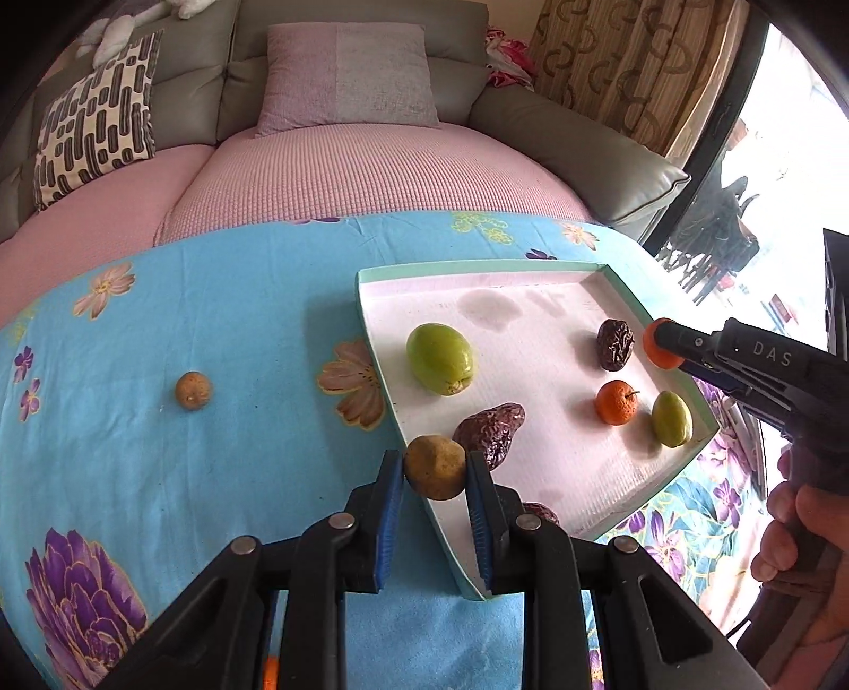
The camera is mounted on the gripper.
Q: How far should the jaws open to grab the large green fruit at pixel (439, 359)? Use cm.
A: 4.1cm.
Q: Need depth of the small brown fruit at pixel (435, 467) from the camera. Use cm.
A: 11.1cm.
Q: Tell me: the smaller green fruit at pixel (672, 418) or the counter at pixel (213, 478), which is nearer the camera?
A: The counter.
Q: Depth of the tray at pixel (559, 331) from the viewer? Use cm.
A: 28.2cm.
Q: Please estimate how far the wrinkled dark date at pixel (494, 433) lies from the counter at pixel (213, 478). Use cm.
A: 16.8cm.
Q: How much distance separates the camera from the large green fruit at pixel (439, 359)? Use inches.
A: 7.6in.
